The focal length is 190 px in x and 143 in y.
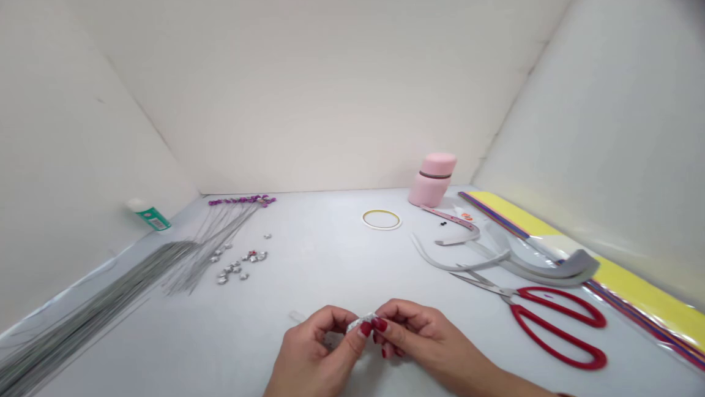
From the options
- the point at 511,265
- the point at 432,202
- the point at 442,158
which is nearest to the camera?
the point at 511,265

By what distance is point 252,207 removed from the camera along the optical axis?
0.467 m

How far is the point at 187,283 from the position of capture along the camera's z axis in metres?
0.261

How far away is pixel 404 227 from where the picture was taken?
0.421 meters

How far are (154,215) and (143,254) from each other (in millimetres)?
97

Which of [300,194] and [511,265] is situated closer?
[511,265]

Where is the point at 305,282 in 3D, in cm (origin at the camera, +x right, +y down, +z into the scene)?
(-7.4, 17.4, 28.3)

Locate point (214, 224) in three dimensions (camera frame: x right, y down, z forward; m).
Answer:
(-0.310, 0.077, 0.396)

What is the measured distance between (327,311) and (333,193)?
41.0cm

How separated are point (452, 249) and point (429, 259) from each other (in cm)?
5.8

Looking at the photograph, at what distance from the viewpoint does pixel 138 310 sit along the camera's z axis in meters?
0.220

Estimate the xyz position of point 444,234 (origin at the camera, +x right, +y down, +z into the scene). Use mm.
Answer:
(186, 98, 405)

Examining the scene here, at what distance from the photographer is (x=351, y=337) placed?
164mm

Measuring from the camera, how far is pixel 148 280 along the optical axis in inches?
10.16

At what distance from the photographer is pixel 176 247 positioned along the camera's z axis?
330mm

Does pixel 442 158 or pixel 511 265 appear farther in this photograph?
pixel 442 158

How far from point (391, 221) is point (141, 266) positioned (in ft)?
1.558

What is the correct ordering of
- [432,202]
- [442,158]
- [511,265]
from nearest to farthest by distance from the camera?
1. [511,265]
2. [442,158]
3. [432,202]

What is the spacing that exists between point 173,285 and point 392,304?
1.056ft

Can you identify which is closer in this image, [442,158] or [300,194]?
[442,158]

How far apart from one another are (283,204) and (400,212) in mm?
296

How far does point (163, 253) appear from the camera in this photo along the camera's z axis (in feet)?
1.022

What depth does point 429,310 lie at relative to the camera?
0.193m
